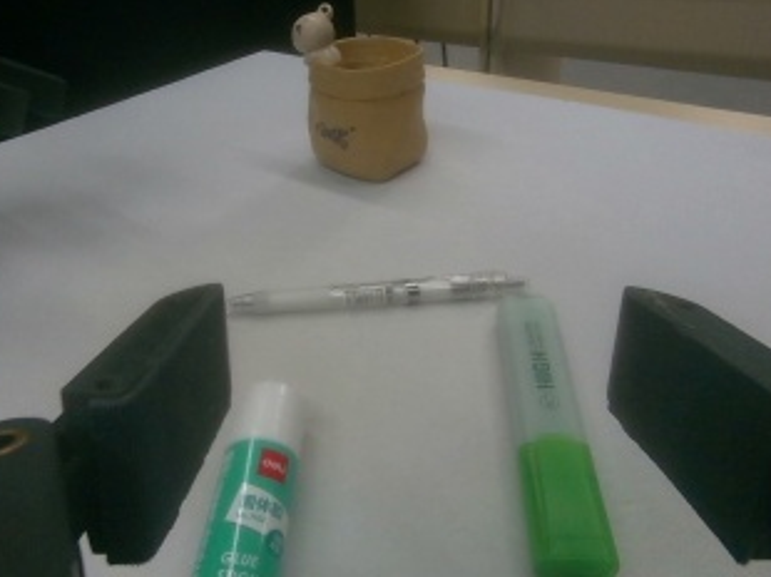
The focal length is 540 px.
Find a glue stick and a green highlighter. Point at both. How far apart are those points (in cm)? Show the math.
Glue stick: pixel (244, 540), depth ≈ 15.2 cm
Green highlighter: pixel (570, 533), depth ≈ 15.6 cm
Difference in the image plane ≈ 9.4 cm
Depth difference = 15.6 − 15.2 = 0.4 cm
Total distance = √(difference in the image plane² + depth difference²) = √(9.4² + 0.4²) = 9.4 cm
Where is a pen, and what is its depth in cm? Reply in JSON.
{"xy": [478, 284], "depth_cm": 27.2}
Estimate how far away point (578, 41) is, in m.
1.579
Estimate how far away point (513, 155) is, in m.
0.389
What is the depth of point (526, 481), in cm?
17.5
